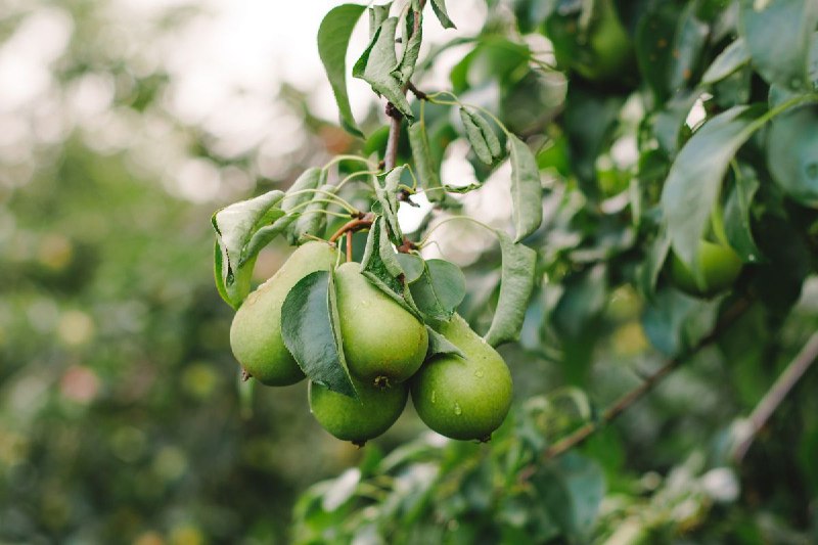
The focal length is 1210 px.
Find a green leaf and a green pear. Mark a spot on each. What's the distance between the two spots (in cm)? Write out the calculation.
Green leaf: at (703, 177), depth ≈ 65.1 cm
Green pear: at (267, 318), depth ≈ 67.5 cm
Gap in the image plane ≈ 25.0 cm
Depth gap = 67.5 − 65.1 = 2.4 cm
Distance = √(gap in the image plane² + depth gap²) = √(25.0² + 2.4²) = 25.1 cm
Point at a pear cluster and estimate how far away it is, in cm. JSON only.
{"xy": [375, 358], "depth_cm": 63.7}
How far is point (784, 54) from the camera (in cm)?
61.2
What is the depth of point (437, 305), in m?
0.68
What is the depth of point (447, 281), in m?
0.69
